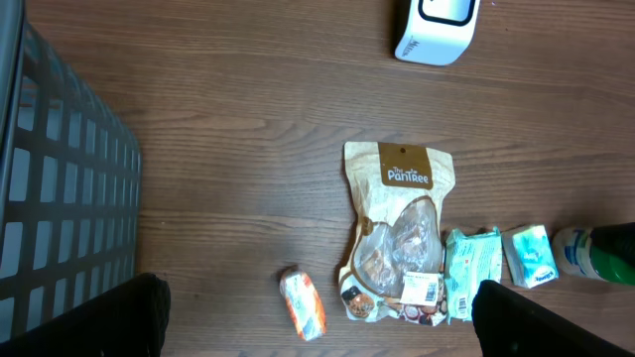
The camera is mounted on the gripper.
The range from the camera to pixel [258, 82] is 422 millimeters.
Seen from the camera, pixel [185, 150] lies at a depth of 399 millimeters.
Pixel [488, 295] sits 89 millimeters from the camera.
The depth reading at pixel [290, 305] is 355 millimeters.
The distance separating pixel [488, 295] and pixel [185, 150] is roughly 382 millimeters.
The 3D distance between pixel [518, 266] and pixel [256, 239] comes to 345 millimeters.
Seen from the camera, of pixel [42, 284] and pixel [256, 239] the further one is pixel [256, 239].
